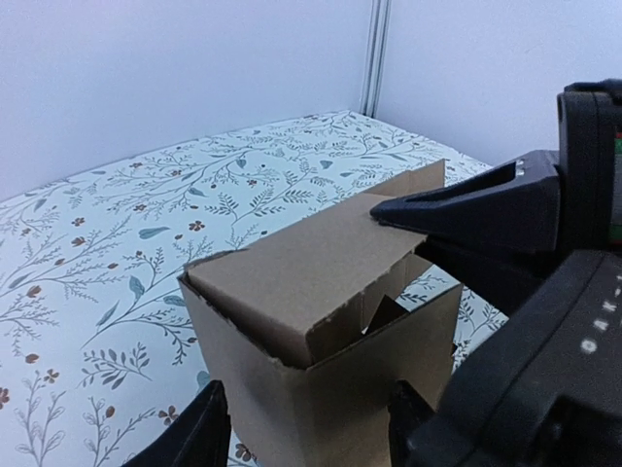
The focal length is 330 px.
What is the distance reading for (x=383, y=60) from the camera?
696mm

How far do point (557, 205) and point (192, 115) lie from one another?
1.717ft

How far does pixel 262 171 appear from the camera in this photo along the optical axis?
0.428 metres

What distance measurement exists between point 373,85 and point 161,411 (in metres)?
0.757

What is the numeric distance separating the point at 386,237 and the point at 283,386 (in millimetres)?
62

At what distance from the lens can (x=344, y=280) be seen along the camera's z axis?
9.2 centimetres

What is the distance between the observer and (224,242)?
0.984 ft

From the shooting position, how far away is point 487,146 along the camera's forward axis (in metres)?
0.582

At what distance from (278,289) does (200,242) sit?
0.225 m

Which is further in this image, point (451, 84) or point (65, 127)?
point (451, 84)

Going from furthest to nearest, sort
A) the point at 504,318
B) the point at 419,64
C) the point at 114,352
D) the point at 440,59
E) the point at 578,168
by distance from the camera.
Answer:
the point at 419,64, the point at 440,59, the point at 504,318, the point at 114,352, the point at 578,168

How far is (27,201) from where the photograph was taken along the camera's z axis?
1.082 ft

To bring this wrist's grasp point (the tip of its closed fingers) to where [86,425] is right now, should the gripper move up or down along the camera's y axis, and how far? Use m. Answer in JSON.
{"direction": "down", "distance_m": 0.065}

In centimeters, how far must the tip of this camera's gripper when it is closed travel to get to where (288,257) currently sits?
4.7

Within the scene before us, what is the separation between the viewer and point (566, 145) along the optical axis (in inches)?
2.58

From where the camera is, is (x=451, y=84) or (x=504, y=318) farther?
(x=451, y=84)

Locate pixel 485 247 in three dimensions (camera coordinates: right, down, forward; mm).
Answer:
(56, 6, 95)

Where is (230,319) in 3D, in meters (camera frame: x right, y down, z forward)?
(-0.023, 0.027, 0.095)

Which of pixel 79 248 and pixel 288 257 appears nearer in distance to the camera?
pixel 288 257

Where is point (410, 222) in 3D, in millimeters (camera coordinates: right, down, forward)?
(37, -2, 116)

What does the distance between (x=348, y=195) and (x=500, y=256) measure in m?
0.305

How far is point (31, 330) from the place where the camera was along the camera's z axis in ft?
0.614

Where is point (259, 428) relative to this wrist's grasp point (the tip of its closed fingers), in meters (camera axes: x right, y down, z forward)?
(-0.018, 0.020, 0.012)

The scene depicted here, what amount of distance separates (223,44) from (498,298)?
527 mm

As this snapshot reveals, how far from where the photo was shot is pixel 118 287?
0.239 metres

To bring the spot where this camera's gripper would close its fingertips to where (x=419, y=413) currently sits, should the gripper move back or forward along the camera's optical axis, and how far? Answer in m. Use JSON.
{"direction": "back", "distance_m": 0.020}

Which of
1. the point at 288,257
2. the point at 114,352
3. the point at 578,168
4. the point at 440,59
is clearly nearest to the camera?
the point at 578,168
